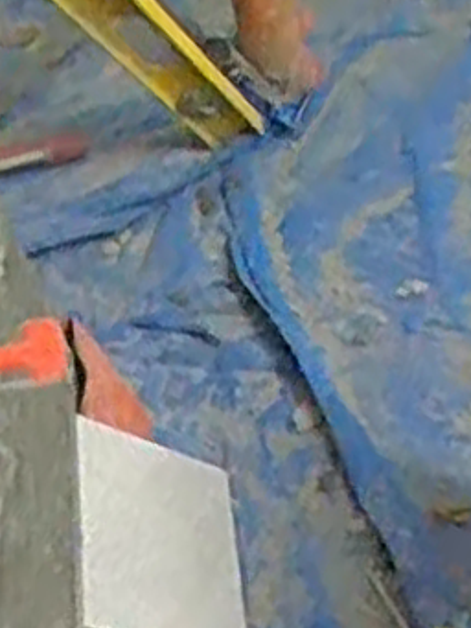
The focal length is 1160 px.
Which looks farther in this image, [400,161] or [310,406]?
[400,161]

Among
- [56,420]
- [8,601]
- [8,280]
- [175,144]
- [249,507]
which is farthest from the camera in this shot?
[175,144]

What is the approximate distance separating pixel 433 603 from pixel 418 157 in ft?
1.42

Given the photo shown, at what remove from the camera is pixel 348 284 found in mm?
1013

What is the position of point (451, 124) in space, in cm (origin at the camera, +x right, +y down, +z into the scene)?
(20.9, -18.3, 110.2)

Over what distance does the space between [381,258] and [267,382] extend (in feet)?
0.55

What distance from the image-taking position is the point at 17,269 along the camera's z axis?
726 millimetres

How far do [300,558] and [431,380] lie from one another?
0.19 metres

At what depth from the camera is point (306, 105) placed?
1.09m

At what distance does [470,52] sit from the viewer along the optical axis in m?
1.13

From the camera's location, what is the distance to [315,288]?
1.01m

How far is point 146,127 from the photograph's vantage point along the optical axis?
1.10 m

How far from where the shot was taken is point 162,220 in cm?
105.4

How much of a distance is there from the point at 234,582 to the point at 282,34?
504mm

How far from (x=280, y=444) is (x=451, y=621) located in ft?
0.61

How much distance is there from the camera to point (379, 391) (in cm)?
93.7

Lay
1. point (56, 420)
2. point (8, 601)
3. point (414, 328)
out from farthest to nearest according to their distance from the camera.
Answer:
point (414, 328)
point (56, 420)
point (8, 601)

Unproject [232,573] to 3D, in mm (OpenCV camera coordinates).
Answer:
(-1, 186, 856)

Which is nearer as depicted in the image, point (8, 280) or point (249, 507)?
point (8, 280)

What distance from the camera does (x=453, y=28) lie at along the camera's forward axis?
1.14 meters

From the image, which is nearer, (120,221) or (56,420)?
(56,420)

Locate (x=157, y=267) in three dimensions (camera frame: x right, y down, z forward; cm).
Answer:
(-6.8, -4.1, 103.4)

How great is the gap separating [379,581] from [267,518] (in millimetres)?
95
